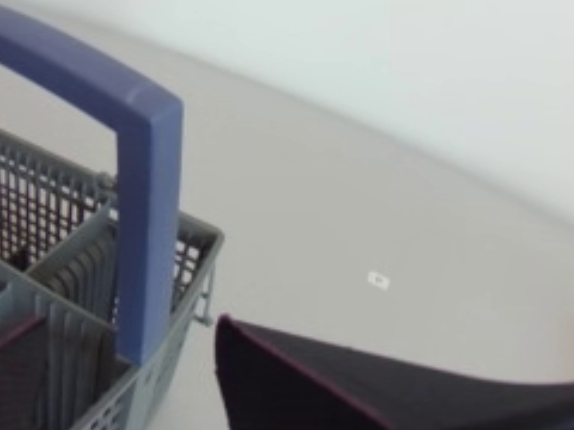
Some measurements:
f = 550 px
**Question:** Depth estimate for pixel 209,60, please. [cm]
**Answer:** 71

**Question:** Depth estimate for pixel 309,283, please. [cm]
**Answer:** 41

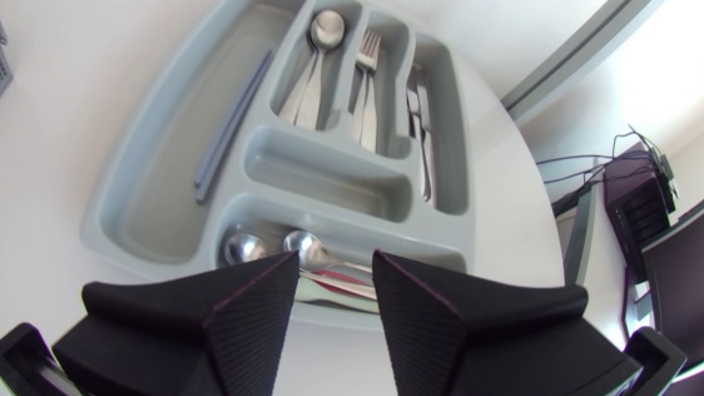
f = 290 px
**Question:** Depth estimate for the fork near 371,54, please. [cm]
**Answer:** 32

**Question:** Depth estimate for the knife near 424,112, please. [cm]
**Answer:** 32

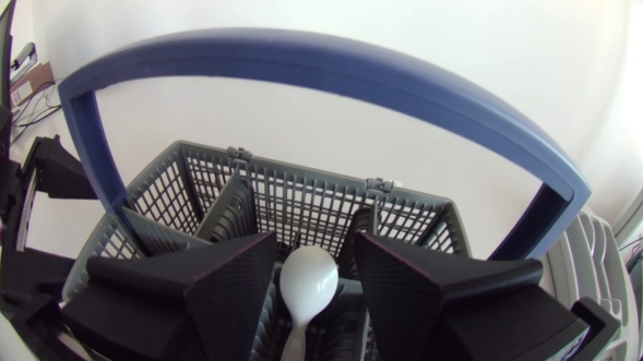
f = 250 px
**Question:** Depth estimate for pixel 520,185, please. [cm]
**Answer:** 40

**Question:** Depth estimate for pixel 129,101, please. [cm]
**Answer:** 45

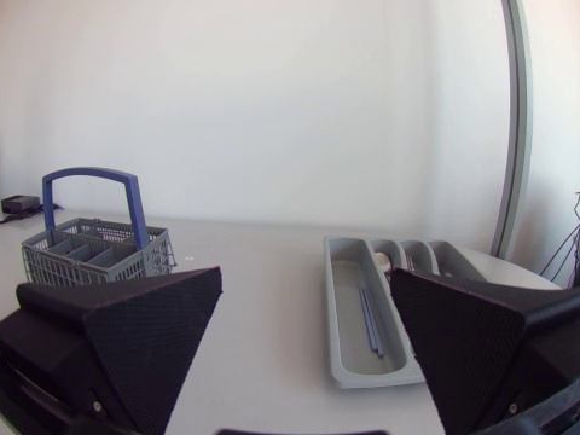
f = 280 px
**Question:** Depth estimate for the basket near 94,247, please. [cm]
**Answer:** 32

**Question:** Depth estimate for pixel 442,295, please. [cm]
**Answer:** 7

